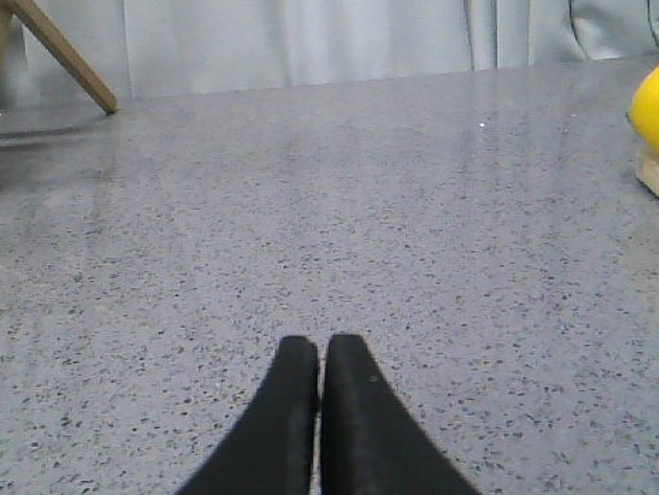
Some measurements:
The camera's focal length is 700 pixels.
Pixel 9,94 lies at roughly 78 cm from the camera.
The photo places pixel 546,271 at a depth of 34 cm.
Seen from the camera, pixel 318,84 lies at a depth of 76 cm.
Pixel 279,152 has a depth from the camera of 55 cm.
The camera sees pixel 438,219 at a depth of 41 cm.
The camera's distance to pixel 308,7 comes out to 74 cm.
The Euclidean distance from pixel 308,7 to pixel 546,271 measures 50 cm.
In camera coordinates, pixel 282,243 has a depth of 40 cm.
